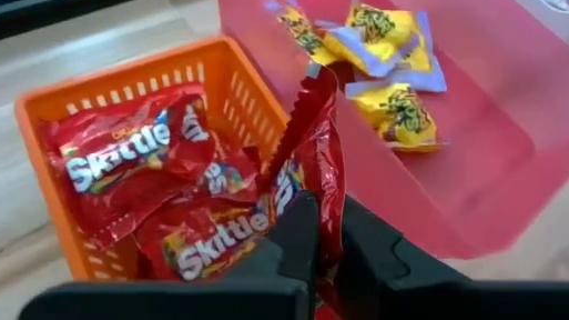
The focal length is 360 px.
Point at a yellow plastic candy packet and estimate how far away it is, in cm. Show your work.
Position in the image: (390, 106)
Edge pixels: (376, 87), (427, 152)
Apparent size = √((427 − 376)² + (152 − 87)²) = 83 px
Physical size ≈ 5.6 cm
Depth = focal length × physical size / apparent size = 360 × 5.6 / 83 = 24.3 cm
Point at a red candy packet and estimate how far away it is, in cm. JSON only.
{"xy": [132, 155], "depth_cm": 16.2}
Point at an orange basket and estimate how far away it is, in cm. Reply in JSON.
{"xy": [245, 112], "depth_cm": 21.3}
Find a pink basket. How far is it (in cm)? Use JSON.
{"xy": [528, 110], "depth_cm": 29.2}
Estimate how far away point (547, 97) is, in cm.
27.6
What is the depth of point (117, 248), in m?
0.173
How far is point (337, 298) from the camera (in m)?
0.086
